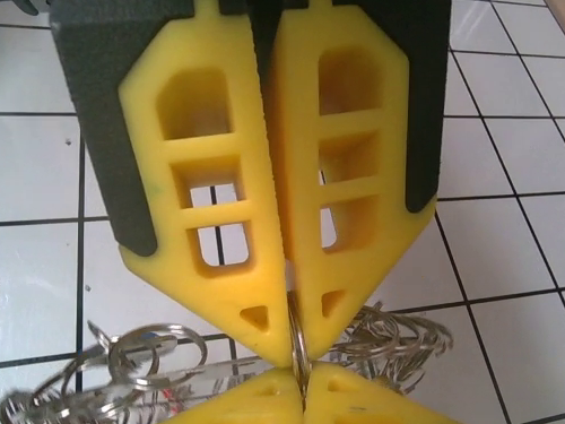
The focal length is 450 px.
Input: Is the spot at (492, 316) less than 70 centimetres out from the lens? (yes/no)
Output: Yes
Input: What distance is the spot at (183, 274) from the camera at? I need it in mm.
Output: 73 millimetres
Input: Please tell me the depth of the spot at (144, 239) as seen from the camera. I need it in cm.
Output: 7.0 centimetres
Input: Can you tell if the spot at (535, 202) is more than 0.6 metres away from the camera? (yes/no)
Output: No
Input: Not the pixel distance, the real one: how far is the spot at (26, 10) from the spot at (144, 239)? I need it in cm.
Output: 44.1 centimetres
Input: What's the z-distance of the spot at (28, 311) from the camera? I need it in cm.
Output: 29.8 centimetres
